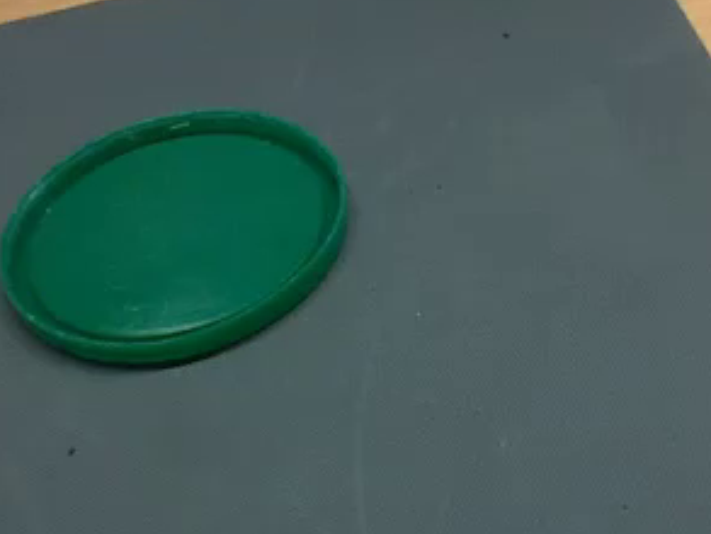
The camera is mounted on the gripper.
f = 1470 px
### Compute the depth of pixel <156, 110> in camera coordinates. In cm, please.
41.5 cm

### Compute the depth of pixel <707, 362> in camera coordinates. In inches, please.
12.3 in

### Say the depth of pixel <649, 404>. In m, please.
0.306 m

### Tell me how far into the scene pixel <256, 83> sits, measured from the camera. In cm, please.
41.6 cm

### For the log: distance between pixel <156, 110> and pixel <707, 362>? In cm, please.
17.8 cm

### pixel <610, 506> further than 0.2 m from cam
yes

